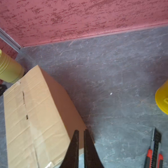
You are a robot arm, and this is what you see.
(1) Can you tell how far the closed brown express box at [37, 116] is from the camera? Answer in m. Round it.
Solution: roughly 0.20 m
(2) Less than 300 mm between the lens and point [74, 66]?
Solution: no
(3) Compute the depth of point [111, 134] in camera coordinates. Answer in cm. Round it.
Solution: roughly 29 cm
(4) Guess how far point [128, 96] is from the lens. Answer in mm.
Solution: roughly 322 mm
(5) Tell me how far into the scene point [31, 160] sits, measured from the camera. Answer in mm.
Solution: roughly 169 mm
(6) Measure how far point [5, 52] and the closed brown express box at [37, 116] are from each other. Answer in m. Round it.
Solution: roughly 0.69 m
